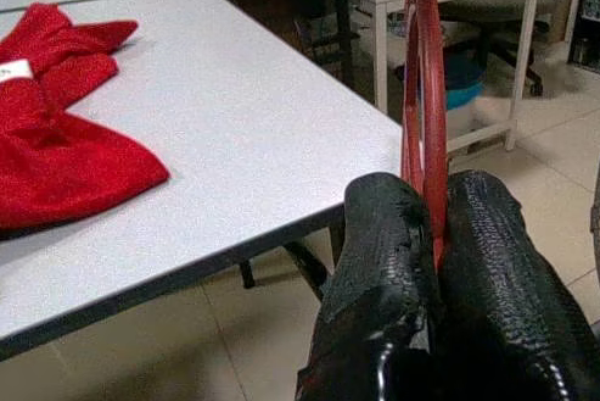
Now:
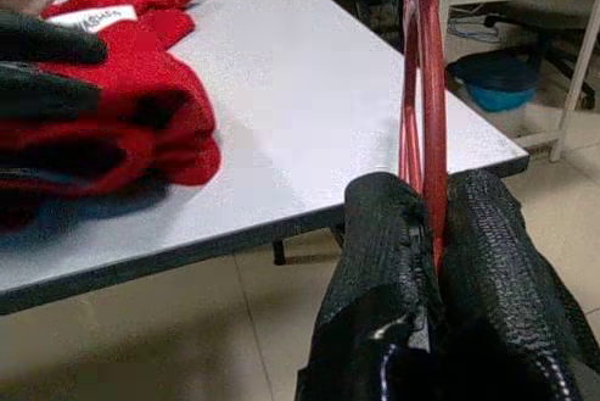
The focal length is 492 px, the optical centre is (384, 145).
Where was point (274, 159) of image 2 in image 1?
[203, 195]
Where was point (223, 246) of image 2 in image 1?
[155, 288]
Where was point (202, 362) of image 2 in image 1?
[179, 396]
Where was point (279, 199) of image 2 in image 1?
[208, 234]
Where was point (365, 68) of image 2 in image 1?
[293, 93]
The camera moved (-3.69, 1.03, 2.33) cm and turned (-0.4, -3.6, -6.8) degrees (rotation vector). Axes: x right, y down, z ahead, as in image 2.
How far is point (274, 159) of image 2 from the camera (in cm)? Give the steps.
In image 1: (203, 195)
Lens distortion: small
Without the rotation = (203, 195) rotated by (0.4, 3.6, 6.8) degrees = (233, 171)
Shift in x = 233 - 274 = -41 px
Pixels from centre = 233 - 384 = -151 px
Depth = (focal length * move right - pixels from centre * move ahead) / shift = (492 * (-3.69) - (-151) * 2.33) / (-41) = (-1815.48 - (-351.83)) / (-41) = -1463.65 / (-41) = 35.7 cm
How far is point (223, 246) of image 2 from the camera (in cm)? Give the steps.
In image 1: (155, 288)
Lens distortion: small
Without the rotation = (155, 288) rotated by (0.4, 3.6, 6.8) degrees = (177, 255)
Shift in x = 177 - 223 = -46 px
Pixels from centre = 177 - 384 = -207 px
Depth = (focal length * move right - pixels from centre * move ahead) / shift = (492 * (-3.69) - (-207) * 2.33) / (-46) = (-1815.48 - (-482.31)) / (-46) = -1333.17 / (-46) = 29.0 cm
